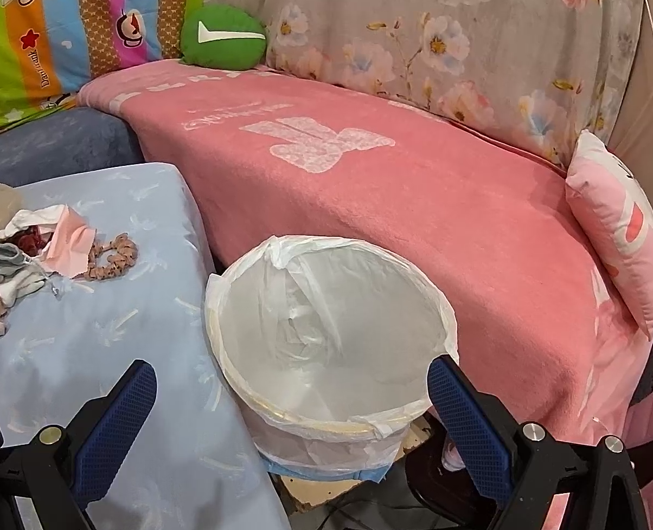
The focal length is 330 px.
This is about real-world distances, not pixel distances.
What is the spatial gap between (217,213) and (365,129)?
14.27 inches

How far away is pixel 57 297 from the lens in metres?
0.273

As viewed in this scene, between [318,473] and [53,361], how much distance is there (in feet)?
0.883

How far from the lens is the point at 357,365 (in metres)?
0.493

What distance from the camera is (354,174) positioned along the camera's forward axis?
505 mm

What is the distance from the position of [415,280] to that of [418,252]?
0.035 m

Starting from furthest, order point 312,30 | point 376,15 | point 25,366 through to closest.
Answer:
point 312,30, point 376,15, point 25,366

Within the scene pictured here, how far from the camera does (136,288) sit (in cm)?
31.0

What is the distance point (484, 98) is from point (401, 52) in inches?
11.32

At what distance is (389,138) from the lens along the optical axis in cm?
66.8

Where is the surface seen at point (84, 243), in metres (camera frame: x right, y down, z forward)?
(-0.281, -0.027, 0.319)

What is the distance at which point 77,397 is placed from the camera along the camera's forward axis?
20.5 cm

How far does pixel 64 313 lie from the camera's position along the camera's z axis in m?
0.261

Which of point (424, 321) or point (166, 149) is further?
point (166, 149)

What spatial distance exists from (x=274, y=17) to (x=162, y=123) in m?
0.788

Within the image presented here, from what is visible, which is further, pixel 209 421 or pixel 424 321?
pixel 424 321

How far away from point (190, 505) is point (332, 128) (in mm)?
671

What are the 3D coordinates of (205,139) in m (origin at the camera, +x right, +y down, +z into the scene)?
(-0.211, -0.225, 0.541)

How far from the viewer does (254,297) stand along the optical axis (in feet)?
1.260

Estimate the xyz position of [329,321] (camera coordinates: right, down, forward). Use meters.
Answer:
(0.005, 0.079, 0.469)

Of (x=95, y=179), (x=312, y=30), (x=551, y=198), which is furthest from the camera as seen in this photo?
(x=312, y=30)

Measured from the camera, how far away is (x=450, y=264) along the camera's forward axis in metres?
0.380
